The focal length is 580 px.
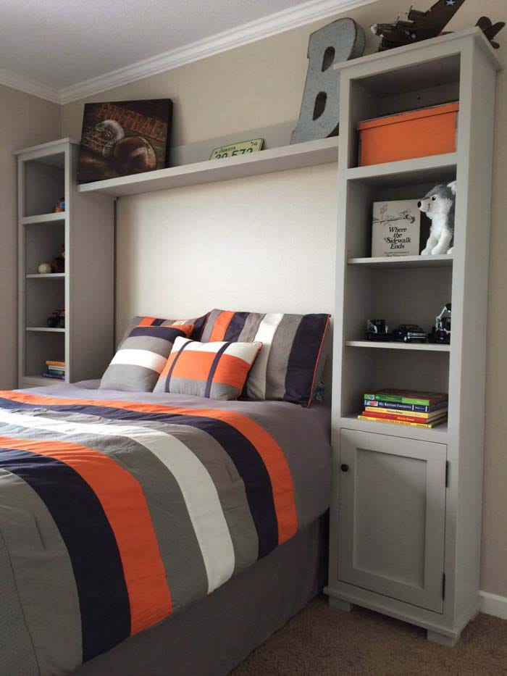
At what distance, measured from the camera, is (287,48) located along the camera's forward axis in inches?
109

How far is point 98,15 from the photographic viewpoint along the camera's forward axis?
2.76 meters

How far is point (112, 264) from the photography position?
3.52 meters

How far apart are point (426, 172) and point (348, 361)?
0.74 metres

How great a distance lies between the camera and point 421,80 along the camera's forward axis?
2.20m

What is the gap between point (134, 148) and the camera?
317cm

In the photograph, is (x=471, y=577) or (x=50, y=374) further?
(x=50, y=374)

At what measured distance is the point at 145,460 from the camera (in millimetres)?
1518

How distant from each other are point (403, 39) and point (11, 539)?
6.50 feet

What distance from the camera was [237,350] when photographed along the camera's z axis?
243 cm

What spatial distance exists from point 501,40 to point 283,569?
6.84ft

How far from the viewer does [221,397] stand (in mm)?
2320

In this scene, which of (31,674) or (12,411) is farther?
(12,411)

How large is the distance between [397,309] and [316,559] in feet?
3.46

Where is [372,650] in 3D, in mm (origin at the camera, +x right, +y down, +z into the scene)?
(397, 1040, 1933)

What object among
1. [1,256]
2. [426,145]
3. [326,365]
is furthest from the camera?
[1,256]

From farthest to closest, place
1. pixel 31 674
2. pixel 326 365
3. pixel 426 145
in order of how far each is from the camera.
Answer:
pixel 326 365 → pixel 426 145 → pixel 31 674

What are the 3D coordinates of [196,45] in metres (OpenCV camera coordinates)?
(-0.30, -1.52, 3.02)

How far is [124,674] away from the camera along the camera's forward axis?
4.65 feet

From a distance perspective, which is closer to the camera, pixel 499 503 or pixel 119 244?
pixel 499 503

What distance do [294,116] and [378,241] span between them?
34.4 inches

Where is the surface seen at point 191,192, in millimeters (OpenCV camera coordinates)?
(-335, -787, 3137)

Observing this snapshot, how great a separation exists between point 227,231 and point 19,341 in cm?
152
